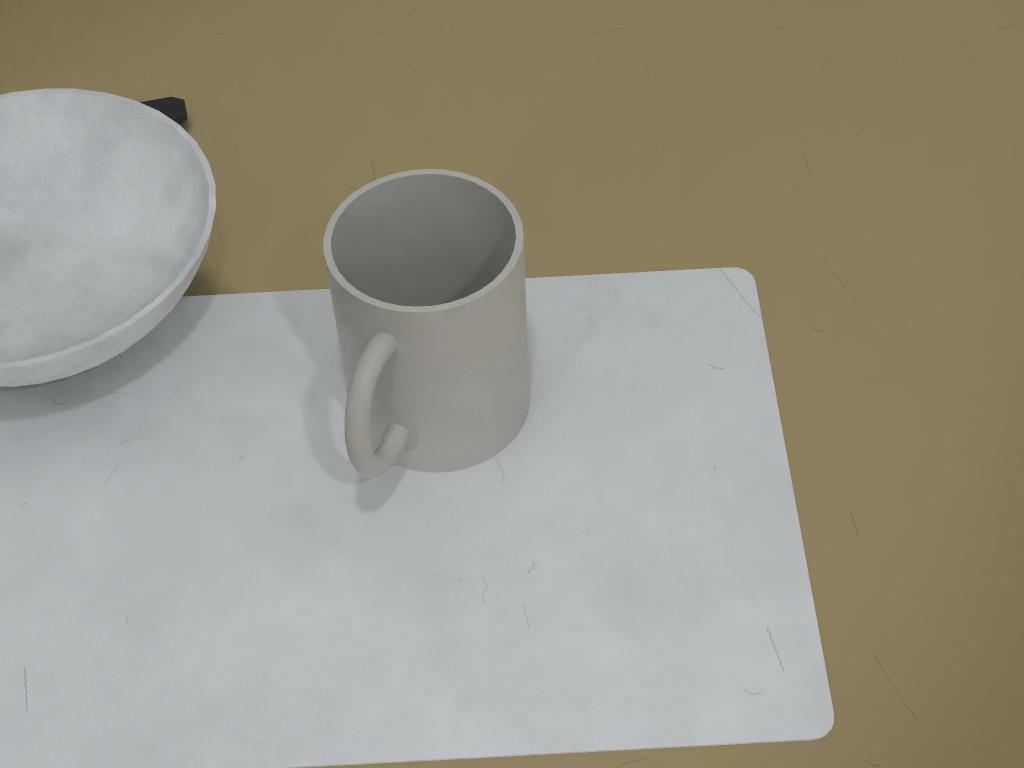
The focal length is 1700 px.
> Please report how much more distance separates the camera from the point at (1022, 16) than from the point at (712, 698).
Roughly 10.1 inches.
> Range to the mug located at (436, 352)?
26.3 inches.
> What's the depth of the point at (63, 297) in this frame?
About 31.3 inches.
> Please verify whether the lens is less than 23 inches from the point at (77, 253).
No.
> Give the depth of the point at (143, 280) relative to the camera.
That's 31.4 inches.
